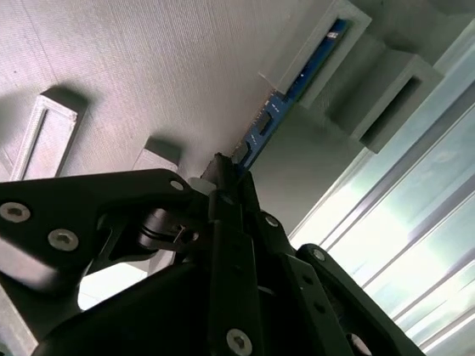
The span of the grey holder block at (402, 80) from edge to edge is 2.4cm.
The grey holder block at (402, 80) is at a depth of 12.0cm.
